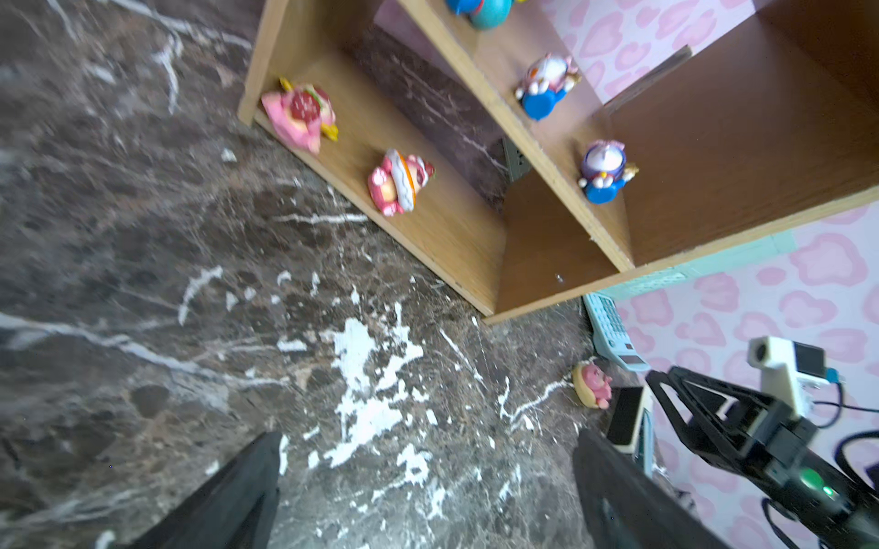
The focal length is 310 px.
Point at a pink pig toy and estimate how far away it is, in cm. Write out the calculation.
Pixel: (590, 380)
Endpoints: (591, 407), (592, 362)
Size in pixels = sqrt((592 - 591)^2 + (407 - 362)^2) = 45 px
True size: about 6.3 cm
Depth = focal length * true size / size in pixels = 310 * 6.3 / 45 = 43.4 cm
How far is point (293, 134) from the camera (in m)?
0.24
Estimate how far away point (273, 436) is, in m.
0.09
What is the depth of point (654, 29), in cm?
54.2
